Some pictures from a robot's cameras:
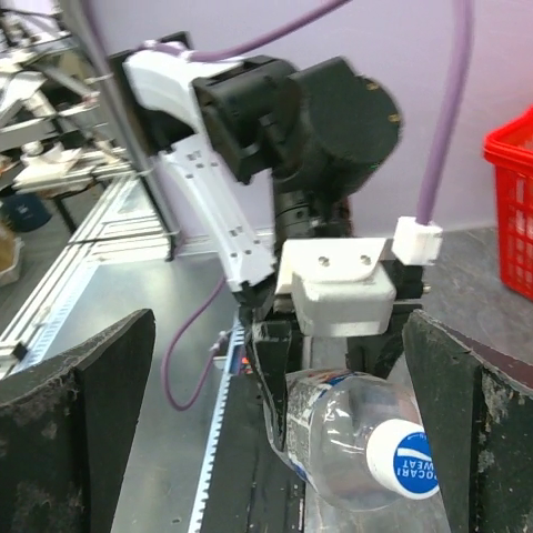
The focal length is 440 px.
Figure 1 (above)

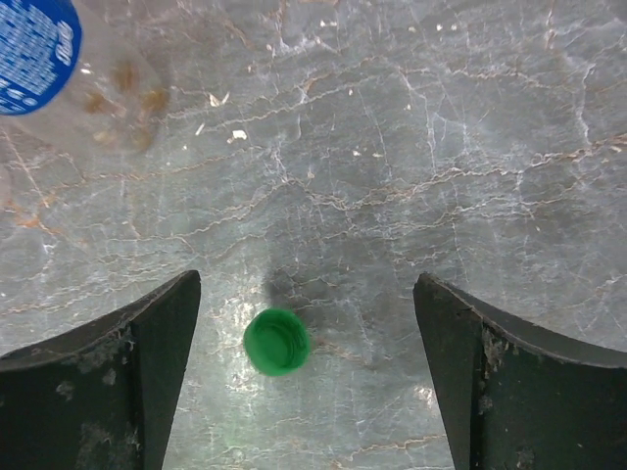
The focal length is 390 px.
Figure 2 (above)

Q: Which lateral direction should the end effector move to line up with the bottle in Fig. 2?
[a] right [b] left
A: b
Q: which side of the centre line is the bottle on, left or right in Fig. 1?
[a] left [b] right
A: b
